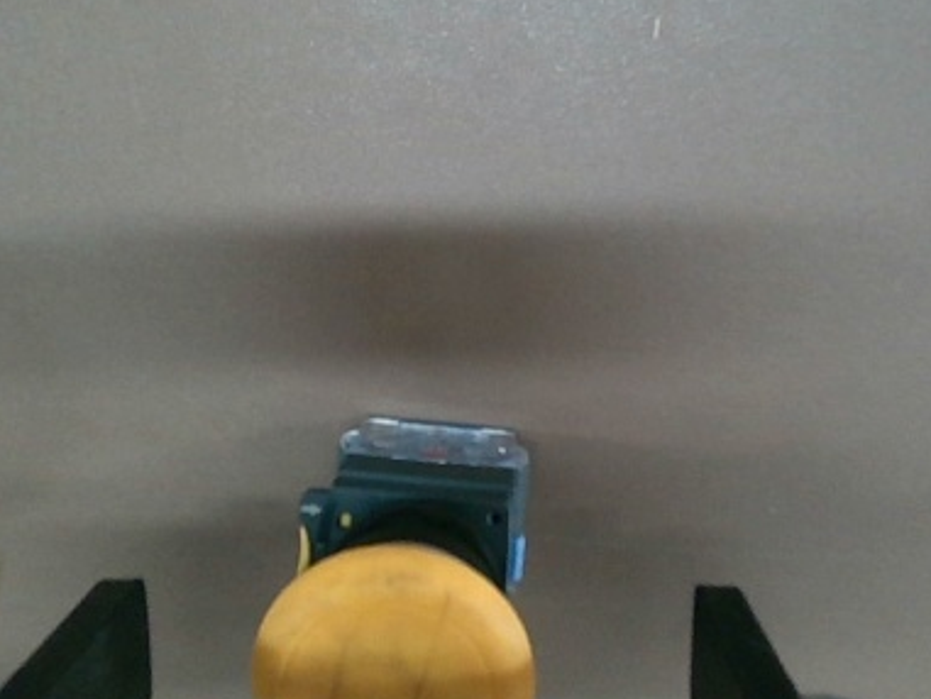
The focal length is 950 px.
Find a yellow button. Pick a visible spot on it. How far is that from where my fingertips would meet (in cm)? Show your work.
Where the fingertips would meet: pixel (430, 612), depth ~ 16.4 cm
Yellow button: pixel (392, 656), depth ~ 12.5 cm
Ahead = object depth - fingertip depth = 12.5 - 16.4 = -3.9 cm
Right of the fingertips ~ -0.3 cm
Down from the fingertips ~ -0.8 cm
Distance = sqrt(ahead**2 + right**2 + down**2) = sqrt((-3.9)**2 + (-0.3)**2 + (-0.8)**2) = 4.0 cm
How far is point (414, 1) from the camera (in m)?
0.19
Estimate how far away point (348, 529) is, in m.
0.16
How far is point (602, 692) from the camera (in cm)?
20.8
